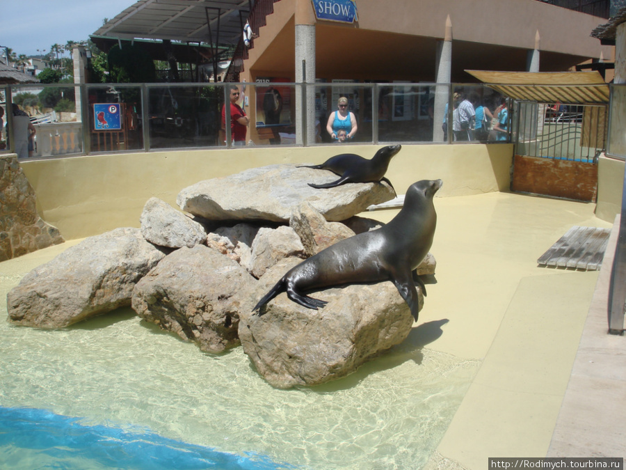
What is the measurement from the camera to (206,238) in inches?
263

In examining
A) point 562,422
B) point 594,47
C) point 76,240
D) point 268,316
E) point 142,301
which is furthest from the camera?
point 594,47

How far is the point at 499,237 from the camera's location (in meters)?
7.62

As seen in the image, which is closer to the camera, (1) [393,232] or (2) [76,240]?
(1) [393,232]

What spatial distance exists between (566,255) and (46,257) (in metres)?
6.63

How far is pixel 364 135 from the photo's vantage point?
9883 mm

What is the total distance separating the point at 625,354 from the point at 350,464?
1709 mm

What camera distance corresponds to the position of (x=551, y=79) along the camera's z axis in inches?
385

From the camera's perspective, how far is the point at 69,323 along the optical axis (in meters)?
5.72

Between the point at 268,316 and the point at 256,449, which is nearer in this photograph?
the point at 256,449

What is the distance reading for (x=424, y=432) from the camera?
368cm

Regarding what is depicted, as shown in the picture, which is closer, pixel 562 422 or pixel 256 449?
pixel 562 422

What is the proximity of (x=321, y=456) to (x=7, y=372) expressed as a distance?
2.94 metres

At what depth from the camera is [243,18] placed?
55.9ft

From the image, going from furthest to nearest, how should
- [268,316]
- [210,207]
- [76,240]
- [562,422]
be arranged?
[76,240] → [210,207] → [268,316] → [562,422]

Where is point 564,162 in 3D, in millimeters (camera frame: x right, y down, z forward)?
(4573, -1316, 10133)

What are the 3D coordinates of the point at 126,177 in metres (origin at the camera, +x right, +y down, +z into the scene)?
(-2.91, -0.89, 8.70)

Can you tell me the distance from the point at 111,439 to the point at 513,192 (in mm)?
9075

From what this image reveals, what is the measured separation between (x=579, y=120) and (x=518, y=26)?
3.93 m

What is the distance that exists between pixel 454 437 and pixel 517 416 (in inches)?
18.5

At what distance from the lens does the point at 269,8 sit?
12734 mm

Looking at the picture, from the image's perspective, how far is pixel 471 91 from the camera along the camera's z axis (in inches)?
406

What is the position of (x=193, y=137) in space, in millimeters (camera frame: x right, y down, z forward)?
(-1955, -1587, 9078)
